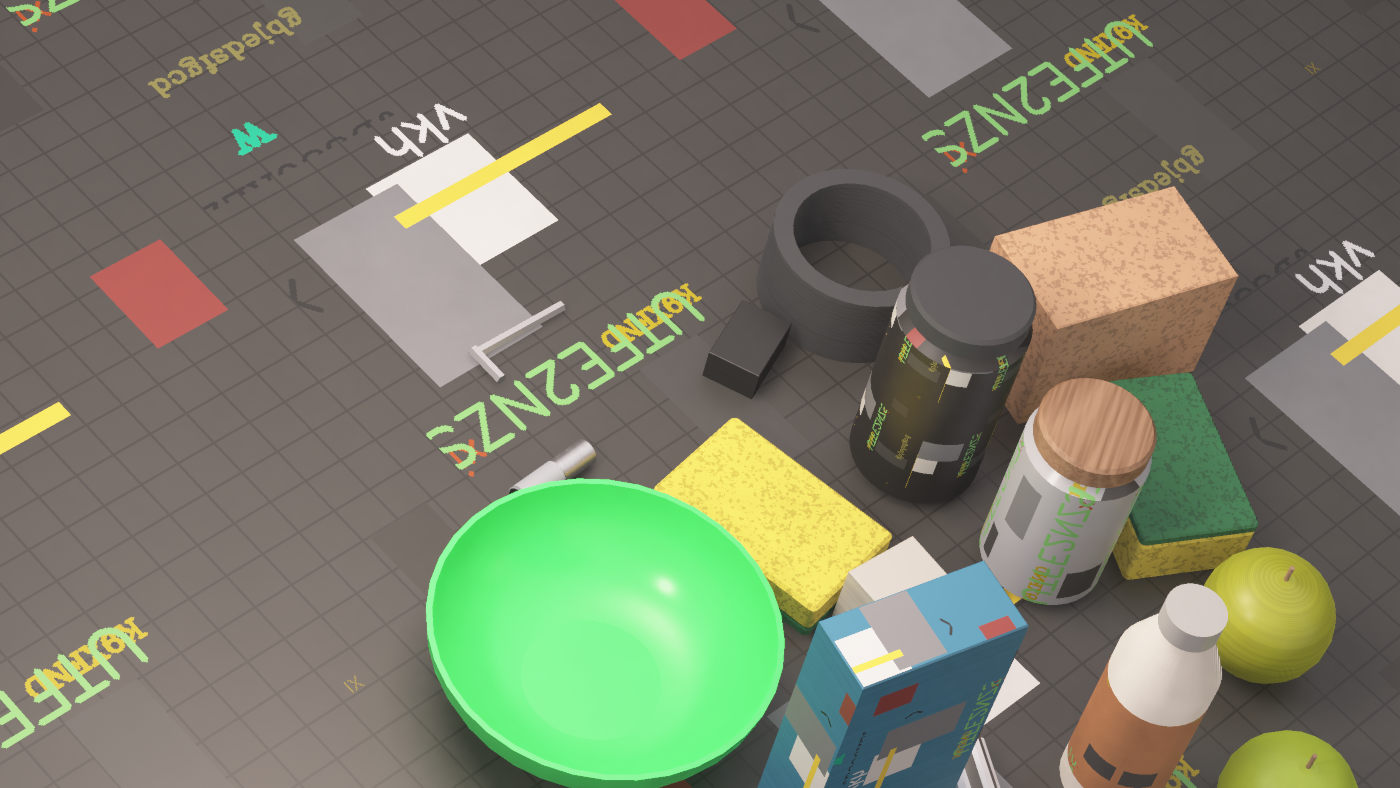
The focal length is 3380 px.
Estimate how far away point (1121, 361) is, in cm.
181.2
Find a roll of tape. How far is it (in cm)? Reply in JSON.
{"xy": [851, 219], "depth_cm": 185.9}
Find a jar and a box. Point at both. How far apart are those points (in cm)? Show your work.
Jar: at (943, 374), depth ≈ 168.0 cm
Box: at (1116, 294), depth ≈ 177.2 cm
Gap in the image plane ≈ 10.6 cm
Depth gap = 177.2 - 168.0 = 9.2 cm
Straight-line distance = sqrt(gap in the image plane^2 + depth gap^2) = sqrt(10.6^2 + 9.2^2) = 14.0 cm
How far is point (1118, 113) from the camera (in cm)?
197.5
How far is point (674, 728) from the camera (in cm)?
164.7
